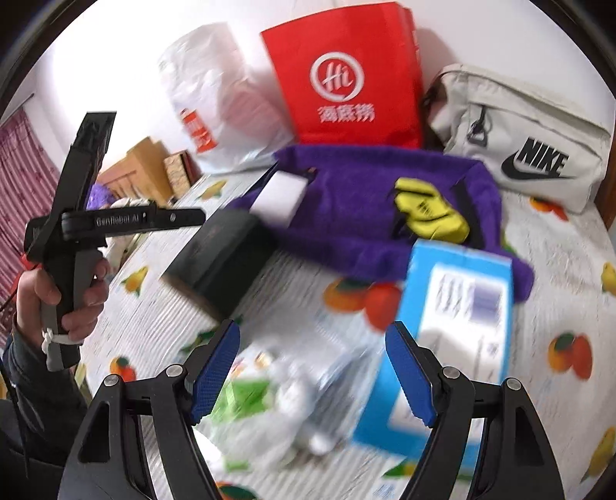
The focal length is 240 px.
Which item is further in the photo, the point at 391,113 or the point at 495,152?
the point at 391,113

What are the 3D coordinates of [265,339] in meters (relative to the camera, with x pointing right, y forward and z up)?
(-0.047, 0.224, -0.077)

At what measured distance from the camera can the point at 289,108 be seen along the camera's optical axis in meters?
0.37

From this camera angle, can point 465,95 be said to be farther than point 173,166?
No

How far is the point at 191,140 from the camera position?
412 millimetres

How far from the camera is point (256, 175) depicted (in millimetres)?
442

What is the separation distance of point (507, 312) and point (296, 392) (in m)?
0.17

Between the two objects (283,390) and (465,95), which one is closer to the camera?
(283,390)

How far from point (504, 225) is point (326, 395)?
291 millimetres

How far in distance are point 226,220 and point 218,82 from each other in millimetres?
264

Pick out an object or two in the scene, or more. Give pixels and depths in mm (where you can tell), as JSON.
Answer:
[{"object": "white sponge block", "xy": [281, 194], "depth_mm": 302}, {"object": "blue box", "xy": [451, 339], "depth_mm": 126}, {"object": "small yellow pouch", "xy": [427, 210], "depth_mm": 245}, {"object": "grey Nike bag", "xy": [528, 135]}, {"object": "clear plastic packet", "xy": [293, 389]}, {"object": "red paper bag", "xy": [347, 77], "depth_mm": 273}]

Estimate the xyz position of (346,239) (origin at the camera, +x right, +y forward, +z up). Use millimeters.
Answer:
(32, 228, 21)

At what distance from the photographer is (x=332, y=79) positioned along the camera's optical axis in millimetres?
286

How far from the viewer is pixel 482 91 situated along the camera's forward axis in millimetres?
200

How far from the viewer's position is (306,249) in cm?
25.5

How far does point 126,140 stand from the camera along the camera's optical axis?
0.79 m

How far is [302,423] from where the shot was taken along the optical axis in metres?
0.15

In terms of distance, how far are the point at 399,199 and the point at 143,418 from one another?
1.328 ft
